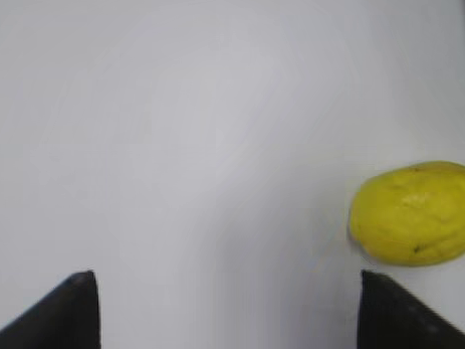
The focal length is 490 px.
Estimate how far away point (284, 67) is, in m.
0.348
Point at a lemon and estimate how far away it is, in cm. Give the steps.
Location: (424, 213)
Endpoints: (424, 162), (424, 266)
Size in pixels = 266 − 162 = 104 px
Actual size ≈ 6.1 cm
Distance from the camera = focal length × actual size ÷ size in pixels = 490 × 6.1 ÷ 104 = 28.7 cm
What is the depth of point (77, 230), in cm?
36.9
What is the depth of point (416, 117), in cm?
33.4
